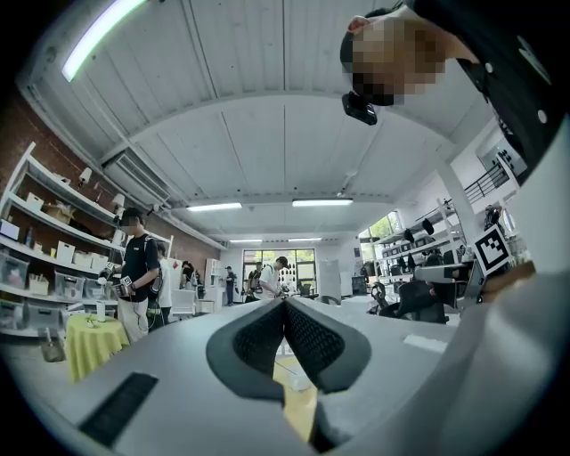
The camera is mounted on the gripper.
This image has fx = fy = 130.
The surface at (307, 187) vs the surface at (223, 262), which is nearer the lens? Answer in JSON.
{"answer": "surface at (307, 187)"}
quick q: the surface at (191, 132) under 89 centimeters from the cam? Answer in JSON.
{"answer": false}
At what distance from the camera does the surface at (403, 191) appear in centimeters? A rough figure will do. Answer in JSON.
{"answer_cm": 259}
